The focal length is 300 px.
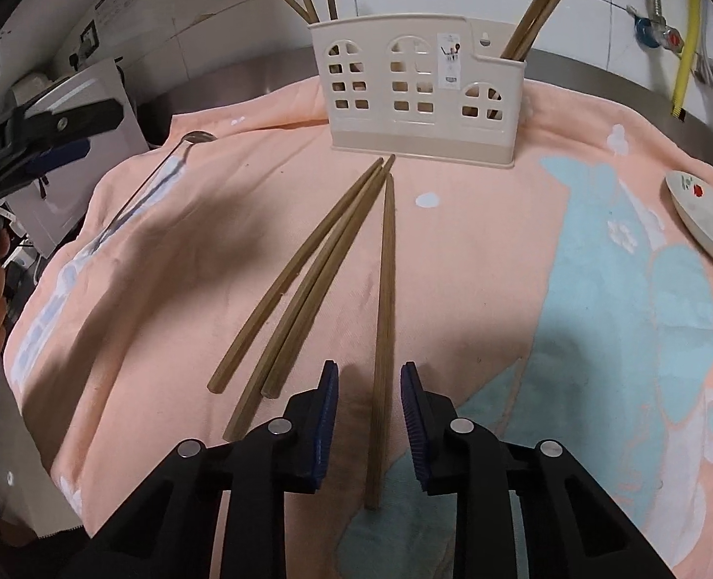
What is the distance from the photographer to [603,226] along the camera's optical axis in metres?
0.183

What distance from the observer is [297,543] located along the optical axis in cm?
9.0

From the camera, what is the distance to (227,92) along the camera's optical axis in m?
0.377

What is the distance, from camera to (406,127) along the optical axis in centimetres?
24.9

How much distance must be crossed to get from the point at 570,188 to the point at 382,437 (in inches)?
10.55

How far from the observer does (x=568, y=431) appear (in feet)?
0.332

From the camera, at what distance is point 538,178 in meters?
0.230

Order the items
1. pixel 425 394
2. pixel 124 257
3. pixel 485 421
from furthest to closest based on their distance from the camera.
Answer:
pixel 124 257
pixel 485 421
pixel 425 394

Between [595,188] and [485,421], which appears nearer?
[485,421]

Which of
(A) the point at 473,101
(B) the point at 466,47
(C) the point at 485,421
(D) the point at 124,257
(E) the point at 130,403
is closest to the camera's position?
(C) the point at 485,421

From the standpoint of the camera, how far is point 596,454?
9.0 centimetres

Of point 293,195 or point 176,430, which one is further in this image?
point 293,195

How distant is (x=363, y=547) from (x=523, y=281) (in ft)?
0.532

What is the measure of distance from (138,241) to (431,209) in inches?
11.05

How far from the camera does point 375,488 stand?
4.06 inches

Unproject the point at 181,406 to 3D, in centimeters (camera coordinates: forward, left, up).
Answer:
(13.6, 9.7, -6.3)

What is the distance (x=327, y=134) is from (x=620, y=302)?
13.36 inches

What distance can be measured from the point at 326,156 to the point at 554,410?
29.1cm

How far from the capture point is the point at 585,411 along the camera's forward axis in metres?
0.105

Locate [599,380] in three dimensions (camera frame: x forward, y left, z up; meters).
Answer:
(0.112, -0.124, -0.046)

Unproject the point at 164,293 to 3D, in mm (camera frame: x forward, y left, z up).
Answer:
(193, 143, -2)

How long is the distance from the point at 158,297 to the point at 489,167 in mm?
302

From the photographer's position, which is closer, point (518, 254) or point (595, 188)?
point (518, 254)
